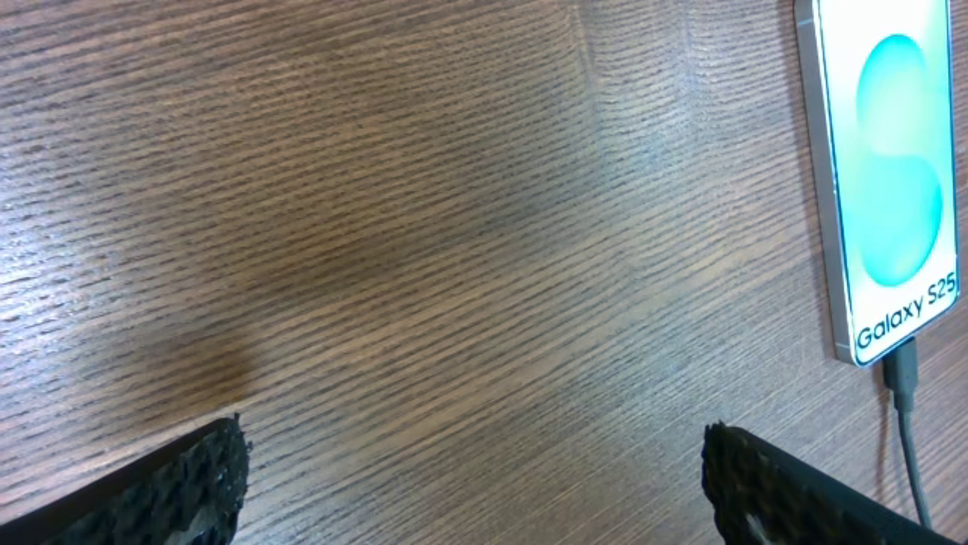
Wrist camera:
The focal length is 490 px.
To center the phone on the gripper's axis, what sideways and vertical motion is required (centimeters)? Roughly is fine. 14 cm right, 7 cm up
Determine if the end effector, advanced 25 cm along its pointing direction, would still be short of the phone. No
